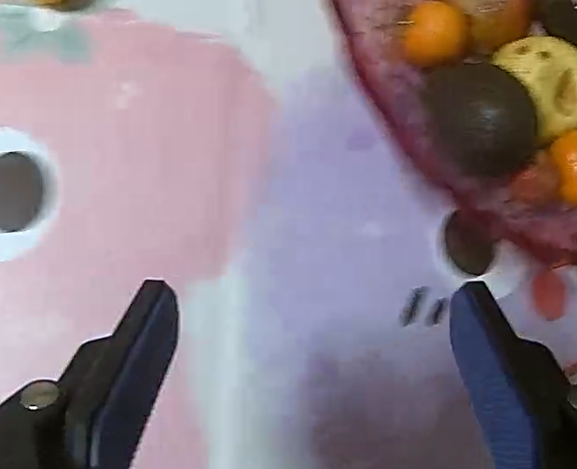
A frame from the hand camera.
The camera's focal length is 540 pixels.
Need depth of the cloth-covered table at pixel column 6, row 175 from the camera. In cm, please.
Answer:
24 centimetres
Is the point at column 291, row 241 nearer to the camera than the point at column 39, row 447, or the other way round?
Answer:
the point at column 39, row 447
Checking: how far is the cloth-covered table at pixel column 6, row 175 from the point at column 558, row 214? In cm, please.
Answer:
29 centimetres
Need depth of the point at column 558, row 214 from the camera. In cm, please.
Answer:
28 centimetres
